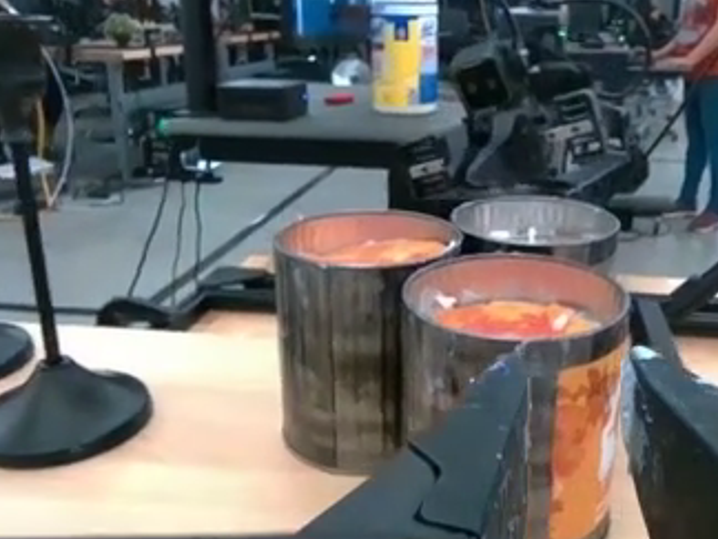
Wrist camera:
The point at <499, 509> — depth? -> Around 6.8 cm.
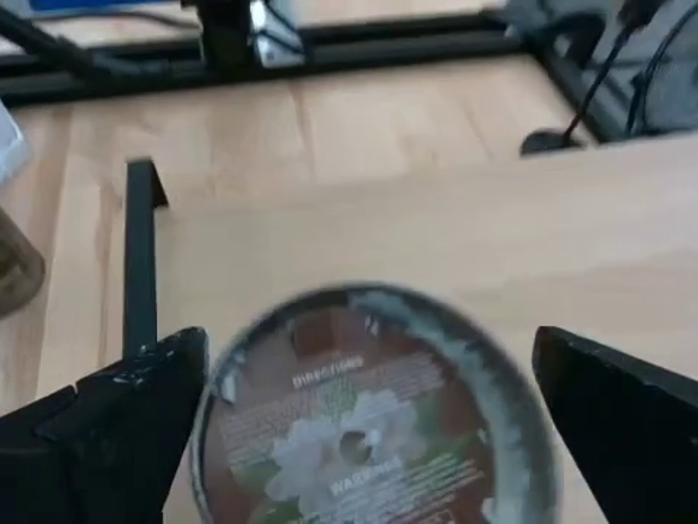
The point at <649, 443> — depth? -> Around 7.6 cm.
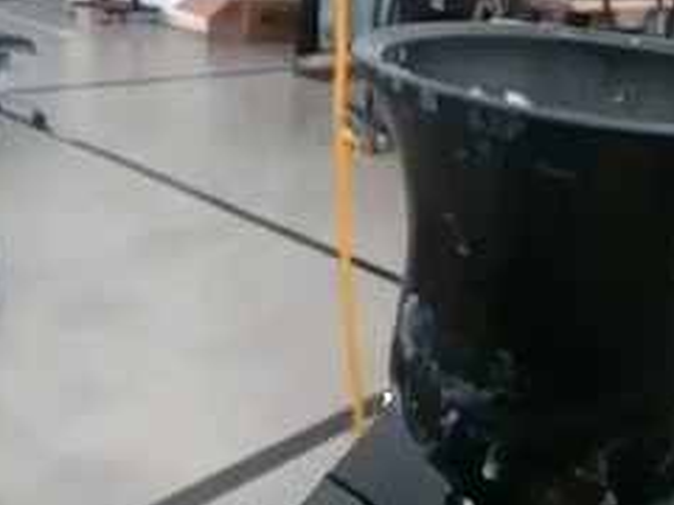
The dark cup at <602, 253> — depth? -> Around 6.3 cm.
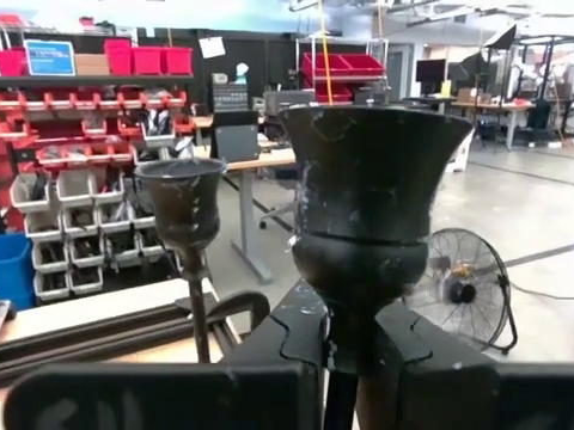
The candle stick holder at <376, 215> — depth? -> Around 7.5 cm.
